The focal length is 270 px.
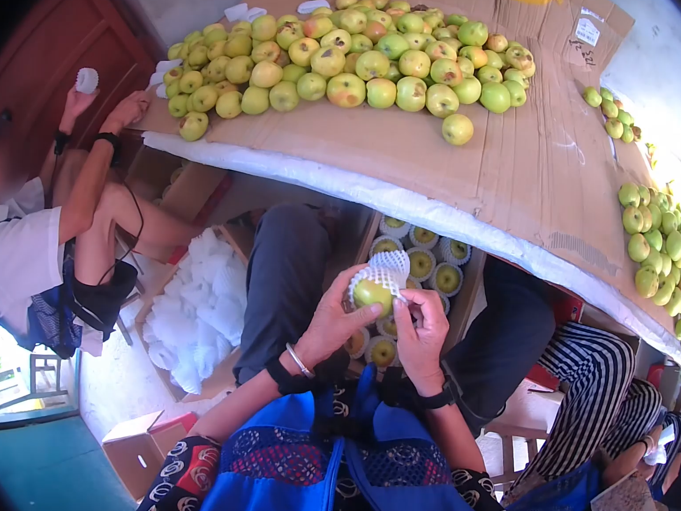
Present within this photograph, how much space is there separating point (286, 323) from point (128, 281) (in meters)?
0.68

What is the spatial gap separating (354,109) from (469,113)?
0.773 feet

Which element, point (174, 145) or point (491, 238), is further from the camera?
point (174, 145)

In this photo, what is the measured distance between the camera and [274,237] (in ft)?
1.19

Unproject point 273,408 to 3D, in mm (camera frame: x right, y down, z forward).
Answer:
(-82, 180, 279)

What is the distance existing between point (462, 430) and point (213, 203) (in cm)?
97.1

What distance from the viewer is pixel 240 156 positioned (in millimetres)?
465

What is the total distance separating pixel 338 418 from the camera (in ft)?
1.02

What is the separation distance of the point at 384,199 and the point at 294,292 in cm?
20.4

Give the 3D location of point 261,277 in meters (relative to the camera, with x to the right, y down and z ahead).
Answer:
(-0.111, 0.029, 0.368)

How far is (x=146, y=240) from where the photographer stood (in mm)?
630

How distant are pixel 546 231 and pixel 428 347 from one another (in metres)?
0.31

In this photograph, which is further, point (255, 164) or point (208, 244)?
point (208, 244)

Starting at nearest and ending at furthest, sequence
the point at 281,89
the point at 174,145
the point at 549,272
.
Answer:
the point at 549,272 → the point at 281,89 → the point at 174,145

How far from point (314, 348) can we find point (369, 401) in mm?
110

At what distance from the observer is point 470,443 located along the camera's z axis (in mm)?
279

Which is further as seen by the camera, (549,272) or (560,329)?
(560,329)

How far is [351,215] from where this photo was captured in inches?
32.13

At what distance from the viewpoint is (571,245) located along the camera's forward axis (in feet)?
1.19

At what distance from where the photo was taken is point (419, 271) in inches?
25.59

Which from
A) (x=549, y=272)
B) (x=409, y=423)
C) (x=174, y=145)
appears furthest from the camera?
(x=174, y=145)

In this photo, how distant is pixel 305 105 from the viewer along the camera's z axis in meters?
0.48

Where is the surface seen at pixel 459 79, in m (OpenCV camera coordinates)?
(0.215, -0.330, 0.387)
